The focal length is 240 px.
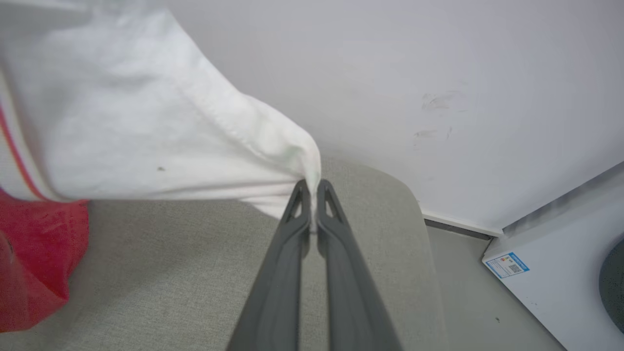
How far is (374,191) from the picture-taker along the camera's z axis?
45.4cm

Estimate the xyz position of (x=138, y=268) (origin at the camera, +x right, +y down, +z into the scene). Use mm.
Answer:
(-196, 108, 264)

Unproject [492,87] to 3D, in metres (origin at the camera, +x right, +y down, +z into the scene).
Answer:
(0.380, -0.180, 0.487)

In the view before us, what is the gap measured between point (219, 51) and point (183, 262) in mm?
423

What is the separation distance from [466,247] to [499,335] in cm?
28.3

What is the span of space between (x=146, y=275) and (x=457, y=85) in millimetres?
621

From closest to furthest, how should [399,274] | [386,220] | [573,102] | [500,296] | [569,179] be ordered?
[399,274], [386,220], [573,102], [569,179], [500,296]

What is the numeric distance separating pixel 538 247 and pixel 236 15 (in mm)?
986

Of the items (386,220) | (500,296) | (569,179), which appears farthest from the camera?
(500,296)

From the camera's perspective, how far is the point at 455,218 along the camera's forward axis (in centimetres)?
83.8

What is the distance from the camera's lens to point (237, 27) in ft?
1.50

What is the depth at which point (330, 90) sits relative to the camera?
0.53 meters

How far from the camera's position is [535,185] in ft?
2.23

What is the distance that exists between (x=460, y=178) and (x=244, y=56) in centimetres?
66.4

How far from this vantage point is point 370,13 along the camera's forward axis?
418mm

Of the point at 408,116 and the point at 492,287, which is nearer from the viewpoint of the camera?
the point at 408,116

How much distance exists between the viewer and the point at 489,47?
43.3 centimetres

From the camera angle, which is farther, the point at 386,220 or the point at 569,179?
the point at 569,179

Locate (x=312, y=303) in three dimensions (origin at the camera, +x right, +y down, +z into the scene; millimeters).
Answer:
(1, 160, 291)

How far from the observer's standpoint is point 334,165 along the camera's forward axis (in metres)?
0.47

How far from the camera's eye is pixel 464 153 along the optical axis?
2.037 feet

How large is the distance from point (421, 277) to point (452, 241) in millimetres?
611
